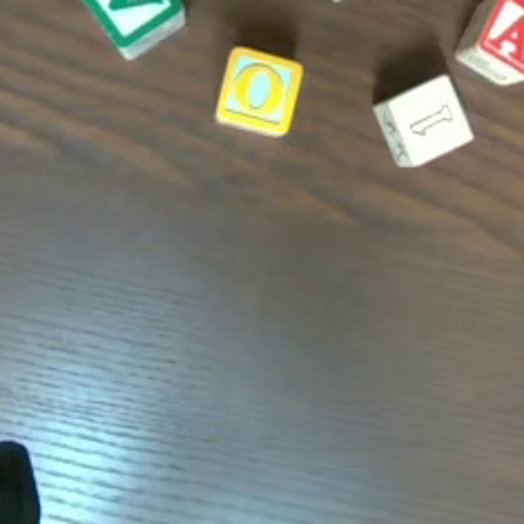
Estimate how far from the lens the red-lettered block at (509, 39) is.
In this image, the depth of the red-lettered block at (509, 39) is roughly 311mm.
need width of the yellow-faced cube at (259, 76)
The yellow-faced cube at (259, 76) has a width of 29mm.
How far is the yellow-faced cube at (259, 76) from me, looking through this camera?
The camera is separated from the yellow-faced cube at (259, 76) by 291mm.
